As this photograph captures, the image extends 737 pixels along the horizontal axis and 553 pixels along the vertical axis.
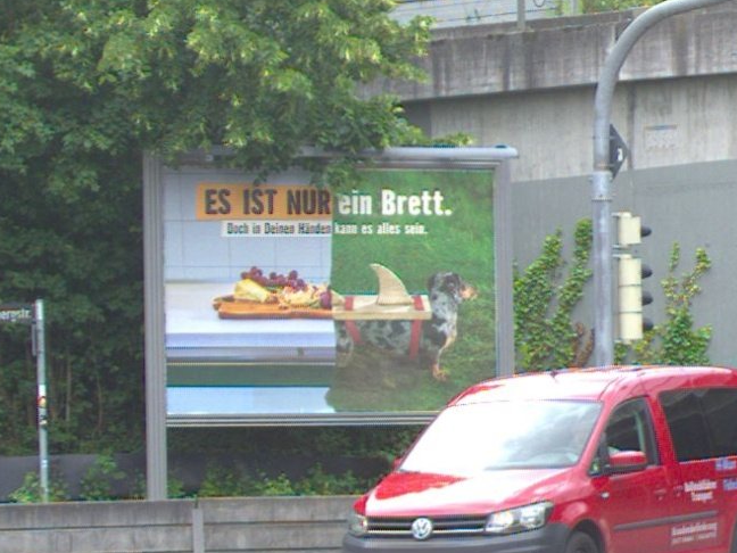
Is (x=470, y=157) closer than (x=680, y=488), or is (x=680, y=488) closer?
(x=680, y=488)

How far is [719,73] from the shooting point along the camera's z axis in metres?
44.5

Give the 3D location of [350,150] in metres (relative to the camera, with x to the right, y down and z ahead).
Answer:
(-0.18, -1.27, 39.64)

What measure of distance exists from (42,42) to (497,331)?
5568mm

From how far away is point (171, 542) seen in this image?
36.7 m

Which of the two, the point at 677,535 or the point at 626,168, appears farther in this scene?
the point at 626,168

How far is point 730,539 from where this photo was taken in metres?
29.4

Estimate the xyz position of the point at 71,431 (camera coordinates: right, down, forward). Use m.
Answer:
(-3.13, 1.62, 41.24)

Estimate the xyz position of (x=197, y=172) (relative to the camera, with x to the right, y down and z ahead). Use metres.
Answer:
(-1.73, -1.04, 39.84)

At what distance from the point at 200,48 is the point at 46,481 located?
4.92 m

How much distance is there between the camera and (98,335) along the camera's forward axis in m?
41.2

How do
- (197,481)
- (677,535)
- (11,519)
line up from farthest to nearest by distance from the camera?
(197,481) > (11,519) > (677,535)

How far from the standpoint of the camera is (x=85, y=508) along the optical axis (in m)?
36.7

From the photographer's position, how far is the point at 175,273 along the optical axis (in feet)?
140

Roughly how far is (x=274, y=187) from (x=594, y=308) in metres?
6.69

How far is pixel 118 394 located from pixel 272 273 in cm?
334

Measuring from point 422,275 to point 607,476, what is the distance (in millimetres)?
12623

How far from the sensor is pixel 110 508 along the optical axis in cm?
3678

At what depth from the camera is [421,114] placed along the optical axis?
39.9 meters

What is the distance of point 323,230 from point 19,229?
3116mm

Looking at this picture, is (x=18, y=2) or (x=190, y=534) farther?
(x=18, y=2)

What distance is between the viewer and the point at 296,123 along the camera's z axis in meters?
38.9

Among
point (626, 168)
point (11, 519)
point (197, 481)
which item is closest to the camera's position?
point (11, 519)
